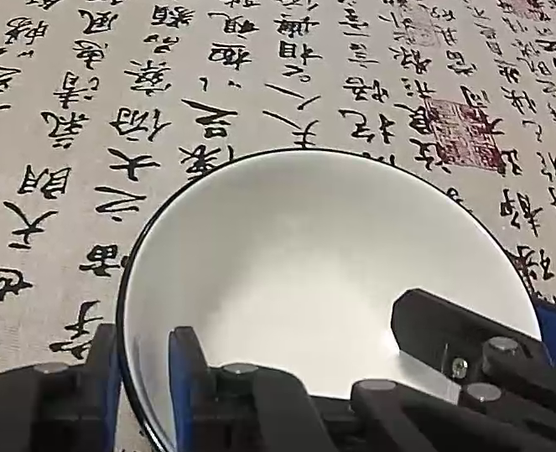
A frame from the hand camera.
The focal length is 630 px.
Less than 0.37 m between the lens and the spot at pixel (309, 192)?
Answer:
Yes
Need the closer of the spot at pixel (333, 261) and the spot at pixel (91, 17) to the camera.
Answer:
The spot at pixel (333, 261)
depth of the spot at pixel (236, 104)
No need to be exact.
Answer:
0.29 m
camera to the spot at pixel (133, 260) distance pls
No need to be exact.
Answer:
0.16 m
Which is farther out, the spot at pixel (492, 259) or the spot at pixel (266, 443)?
Answer:
The spot at pixel (492, 259)
